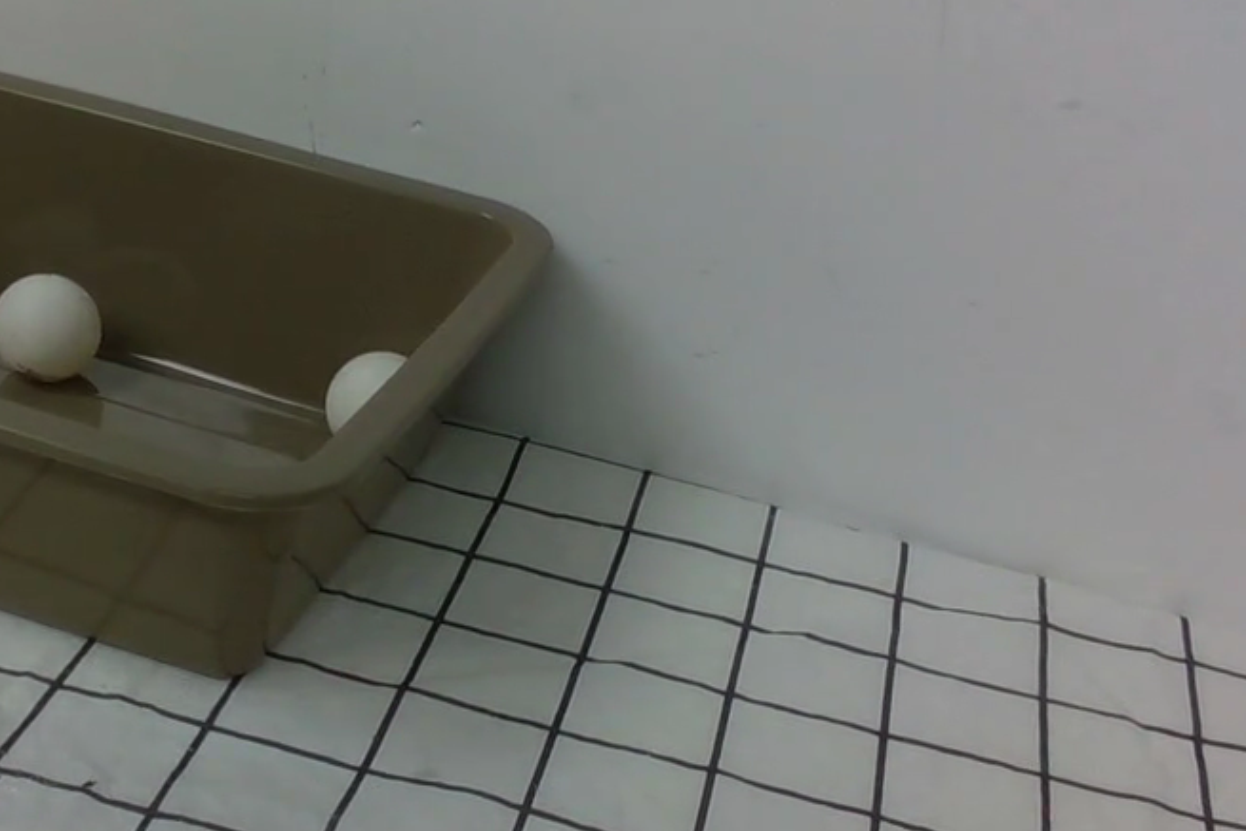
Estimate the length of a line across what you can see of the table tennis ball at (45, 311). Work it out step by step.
Actual span ≈ 3.9 cm
Endpoints: (45, 274), (45, 379)
Span in the image = 379 − 274 = 105 px
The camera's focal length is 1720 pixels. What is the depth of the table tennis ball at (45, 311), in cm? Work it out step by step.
Depth = focal length × actual span / span in the image = 1720 × 3.9 / 105 = 63.9 cm
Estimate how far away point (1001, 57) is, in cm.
54.3
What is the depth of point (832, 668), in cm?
56.3
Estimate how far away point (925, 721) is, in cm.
54.5
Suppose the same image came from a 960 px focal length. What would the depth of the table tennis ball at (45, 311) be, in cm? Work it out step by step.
Depth = focal length × actual span / span in the image = 960 × 3.9 / 105 = 35.7 cm
